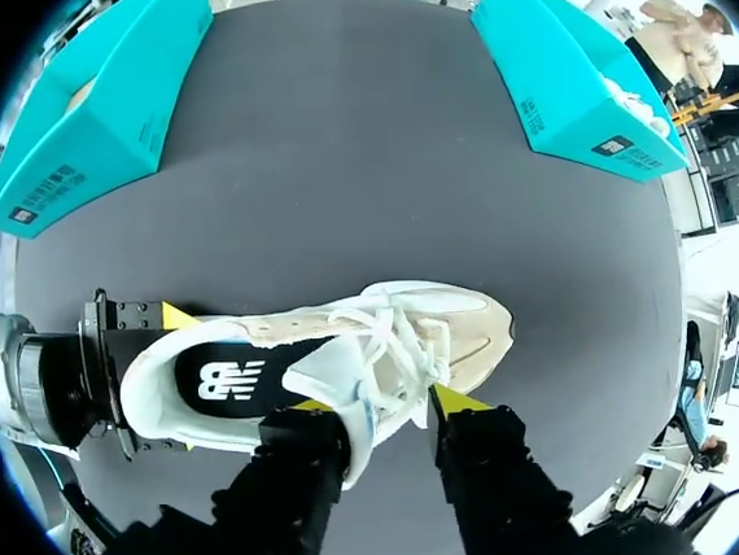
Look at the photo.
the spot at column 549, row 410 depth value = 251 millimeters
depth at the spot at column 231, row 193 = 219 millimeters
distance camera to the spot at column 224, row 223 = 217 millimeters
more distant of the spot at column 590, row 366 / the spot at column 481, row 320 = the spot at column 590, row 366
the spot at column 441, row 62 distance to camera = 263 millimeters
